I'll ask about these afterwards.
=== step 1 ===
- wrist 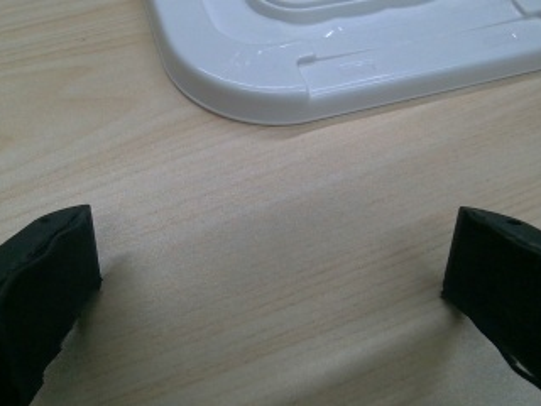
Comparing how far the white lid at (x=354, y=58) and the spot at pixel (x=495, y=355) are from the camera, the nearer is the spot at pixel (x=495, y=355).
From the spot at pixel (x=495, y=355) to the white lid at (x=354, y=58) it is 94 millimetres.
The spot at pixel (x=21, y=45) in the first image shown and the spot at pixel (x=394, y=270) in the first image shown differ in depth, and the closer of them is the spot at pixel (x=394, y=270) in the first image shown.
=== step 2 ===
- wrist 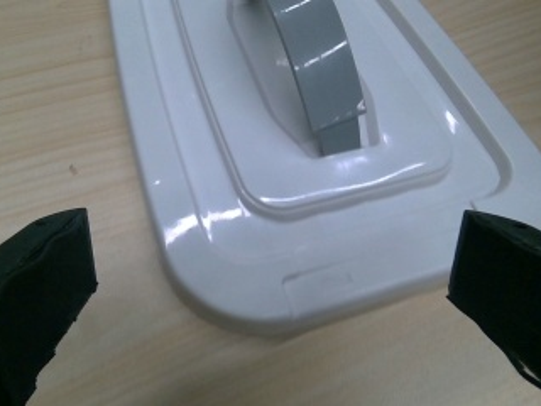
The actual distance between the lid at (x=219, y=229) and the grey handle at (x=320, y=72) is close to 73 millimetres.
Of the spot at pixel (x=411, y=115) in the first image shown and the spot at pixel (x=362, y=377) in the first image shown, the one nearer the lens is the spot at pixel (x=362, y=377) in the first image shown.
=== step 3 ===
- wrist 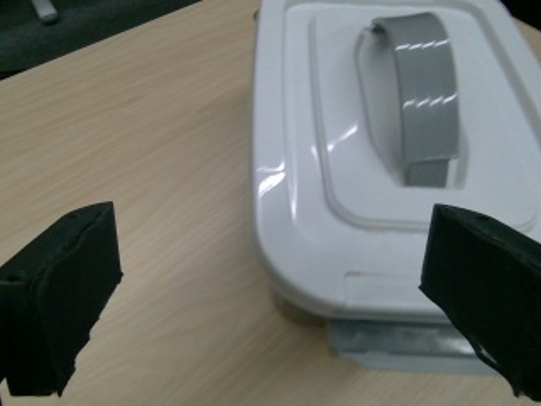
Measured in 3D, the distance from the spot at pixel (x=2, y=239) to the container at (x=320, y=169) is 269 millimetres.
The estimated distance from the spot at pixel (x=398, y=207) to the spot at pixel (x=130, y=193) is 226 millimetres.
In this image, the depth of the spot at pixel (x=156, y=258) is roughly 289 millimetres.
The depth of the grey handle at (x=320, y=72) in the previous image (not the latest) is 147 millimetres.
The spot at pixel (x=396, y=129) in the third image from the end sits 124 millimetres from the camera.
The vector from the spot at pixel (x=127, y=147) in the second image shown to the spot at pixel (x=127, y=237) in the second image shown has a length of 45 millimetres.
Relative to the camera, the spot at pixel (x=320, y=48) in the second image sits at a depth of 146 millimetres.
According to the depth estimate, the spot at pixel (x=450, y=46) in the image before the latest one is 202 millimetres from the camera.
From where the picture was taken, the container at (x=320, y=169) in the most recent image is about 198 millimetres away.
